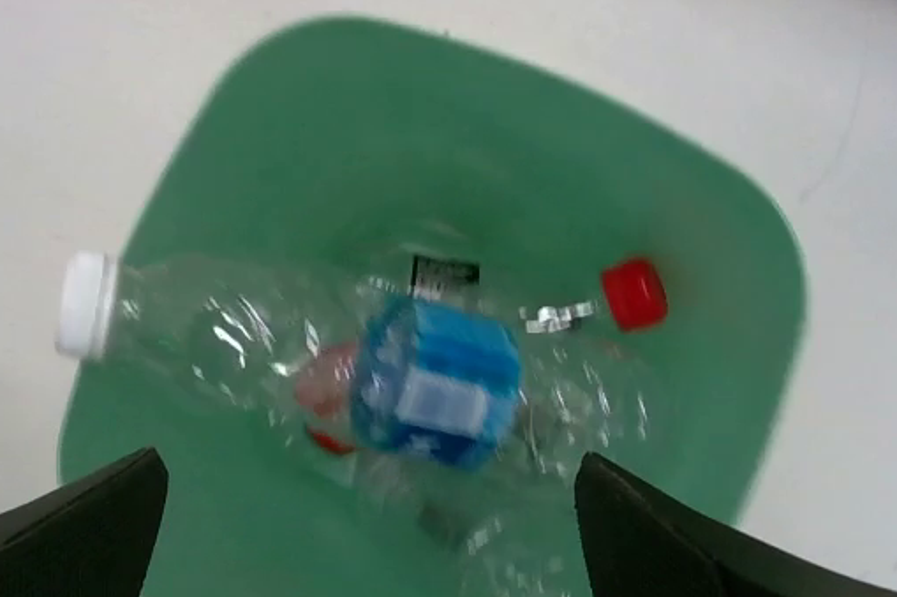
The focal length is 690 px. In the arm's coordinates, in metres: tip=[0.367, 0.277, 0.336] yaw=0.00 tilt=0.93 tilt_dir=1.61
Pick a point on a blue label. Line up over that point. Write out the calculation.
Blue label: at (434, 377)
Spot straight below the gripper: (398, 444)
Offset right in the image ≈ 0.013 m
Offset up in the image ≈ 0.024 m
Image right, in the arm's axes = (cos(yaw), sin(yaw)) = (cos(0.00), sin(0.00)) = (1.000, 0.000)
Image up, in the arm's axes = (-sin(yaw), cos(yaw)) = (0.000, 1.000)
Move = offset right · image right + offset up · image up = 0.013 · (1.000, 0.000) + 0.024 · (0.000, 1.000) = (0.013, 0.024) m
New position = tip + move = (0.367, 0.277) + (0.013, 0.024) = (0.380, 0.301) m
Length of the move = √(0.013² + 0.024²) = 0.027 m
Lined up before moving (within 0.02 m)? 0.027 ≥ 0.02, so no
